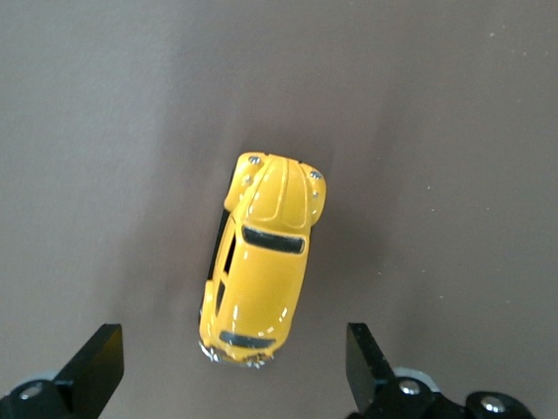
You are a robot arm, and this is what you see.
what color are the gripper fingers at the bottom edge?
black
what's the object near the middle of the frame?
toy car
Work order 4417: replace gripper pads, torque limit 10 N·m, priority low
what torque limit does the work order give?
10 N·m
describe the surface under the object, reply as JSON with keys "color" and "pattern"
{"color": "grey", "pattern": "plain"}
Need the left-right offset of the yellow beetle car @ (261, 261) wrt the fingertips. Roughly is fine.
right: 11 mm
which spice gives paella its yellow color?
saffron
